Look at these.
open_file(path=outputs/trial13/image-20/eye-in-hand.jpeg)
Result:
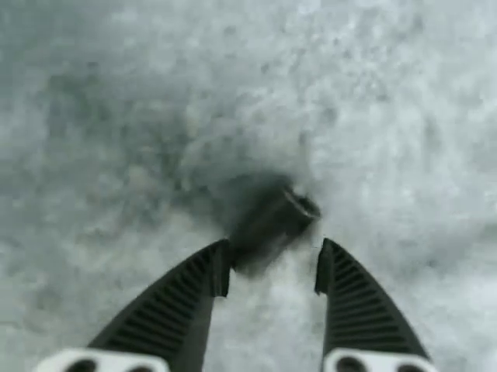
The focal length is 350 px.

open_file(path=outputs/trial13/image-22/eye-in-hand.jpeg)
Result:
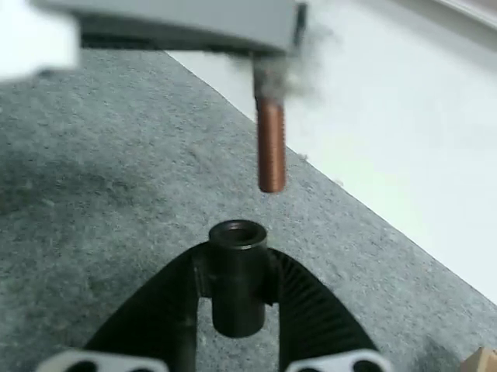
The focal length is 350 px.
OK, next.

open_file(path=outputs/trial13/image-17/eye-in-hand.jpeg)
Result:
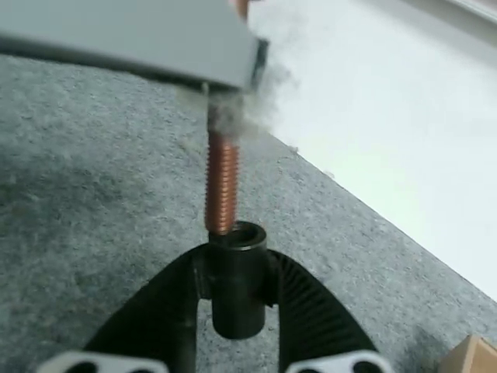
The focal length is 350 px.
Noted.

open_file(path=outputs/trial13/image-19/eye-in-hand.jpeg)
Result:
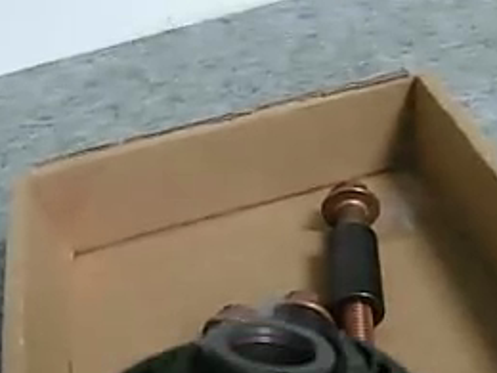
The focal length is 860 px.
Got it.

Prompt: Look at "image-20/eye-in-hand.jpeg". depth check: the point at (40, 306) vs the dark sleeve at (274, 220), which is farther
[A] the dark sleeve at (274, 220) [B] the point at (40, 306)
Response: [B]

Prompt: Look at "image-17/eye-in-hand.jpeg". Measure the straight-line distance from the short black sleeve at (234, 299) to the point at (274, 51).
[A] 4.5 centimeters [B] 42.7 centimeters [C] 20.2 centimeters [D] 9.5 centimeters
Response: [B]

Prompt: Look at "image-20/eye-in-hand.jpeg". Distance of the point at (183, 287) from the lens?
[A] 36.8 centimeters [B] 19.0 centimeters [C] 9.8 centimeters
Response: [C]

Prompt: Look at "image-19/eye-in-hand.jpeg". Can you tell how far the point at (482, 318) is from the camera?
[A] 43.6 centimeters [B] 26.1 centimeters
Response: [B]

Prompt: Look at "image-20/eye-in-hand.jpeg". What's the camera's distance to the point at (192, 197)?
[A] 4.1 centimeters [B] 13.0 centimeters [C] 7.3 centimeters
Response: [B]

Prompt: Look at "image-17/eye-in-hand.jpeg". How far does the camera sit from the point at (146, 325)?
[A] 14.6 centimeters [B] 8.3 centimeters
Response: [B]

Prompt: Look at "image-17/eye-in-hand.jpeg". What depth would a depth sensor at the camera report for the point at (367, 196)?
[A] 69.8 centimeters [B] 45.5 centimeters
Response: [B]

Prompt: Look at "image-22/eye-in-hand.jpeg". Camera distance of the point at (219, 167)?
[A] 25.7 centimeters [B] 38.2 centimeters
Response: [B]

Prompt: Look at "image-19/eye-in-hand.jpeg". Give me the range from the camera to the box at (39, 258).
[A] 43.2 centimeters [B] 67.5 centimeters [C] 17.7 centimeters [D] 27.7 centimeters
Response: [D]

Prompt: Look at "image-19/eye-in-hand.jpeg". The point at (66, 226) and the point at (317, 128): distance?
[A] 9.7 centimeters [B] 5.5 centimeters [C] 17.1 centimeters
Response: [A]

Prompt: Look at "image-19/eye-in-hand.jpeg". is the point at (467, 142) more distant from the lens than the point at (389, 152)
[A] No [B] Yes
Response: [A]

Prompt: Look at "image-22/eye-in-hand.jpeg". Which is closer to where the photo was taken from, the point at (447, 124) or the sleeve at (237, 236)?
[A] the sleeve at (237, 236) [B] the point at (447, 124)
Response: [A]

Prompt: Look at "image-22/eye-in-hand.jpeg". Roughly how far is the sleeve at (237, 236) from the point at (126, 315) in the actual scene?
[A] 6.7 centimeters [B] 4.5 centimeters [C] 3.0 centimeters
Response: [B]

